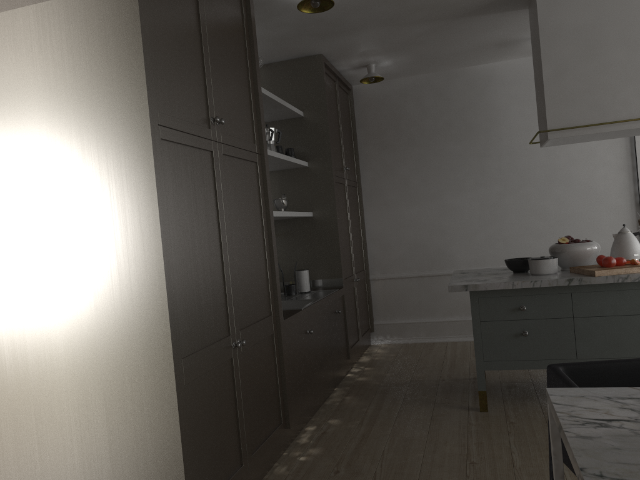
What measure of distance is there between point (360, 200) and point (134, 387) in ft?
11.4

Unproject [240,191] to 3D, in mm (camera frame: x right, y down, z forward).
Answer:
(-358, -217, 2488)

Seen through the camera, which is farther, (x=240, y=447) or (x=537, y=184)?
(x=537, y=184)

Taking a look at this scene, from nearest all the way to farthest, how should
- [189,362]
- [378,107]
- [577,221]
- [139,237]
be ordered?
1. [139,237]
2. [189,362]
3. [577,221]
4. [378,107]

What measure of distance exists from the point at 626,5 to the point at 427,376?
8.40 feet

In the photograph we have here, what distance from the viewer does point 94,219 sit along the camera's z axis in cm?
184

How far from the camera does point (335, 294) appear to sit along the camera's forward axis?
12.6 ft

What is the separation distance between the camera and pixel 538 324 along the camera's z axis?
297cm

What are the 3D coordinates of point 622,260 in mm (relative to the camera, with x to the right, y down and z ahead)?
(1581, 109, 2894)

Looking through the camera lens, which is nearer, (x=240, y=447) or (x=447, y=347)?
(x=240, y=447)

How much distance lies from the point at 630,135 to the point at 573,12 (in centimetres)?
86

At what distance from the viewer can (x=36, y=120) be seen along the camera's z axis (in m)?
1.89

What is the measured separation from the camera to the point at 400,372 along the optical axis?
404cm

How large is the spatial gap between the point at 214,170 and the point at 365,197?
296 centimetres

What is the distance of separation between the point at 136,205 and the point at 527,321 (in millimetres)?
2156

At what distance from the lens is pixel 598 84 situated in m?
3.09

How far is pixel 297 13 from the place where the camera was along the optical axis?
328 cm

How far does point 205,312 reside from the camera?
2079 mm

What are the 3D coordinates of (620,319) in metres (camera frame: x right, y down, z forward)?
(1.55, 0.41, 2.86)

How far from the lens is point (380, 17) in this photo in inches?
136

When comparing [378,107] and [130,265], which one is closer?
[130,265]

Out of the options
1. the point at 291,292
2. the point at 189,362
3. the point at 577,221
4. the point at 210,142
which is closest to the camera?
the point at 189,362

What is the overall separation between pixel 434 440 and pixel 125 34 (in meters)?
2.24
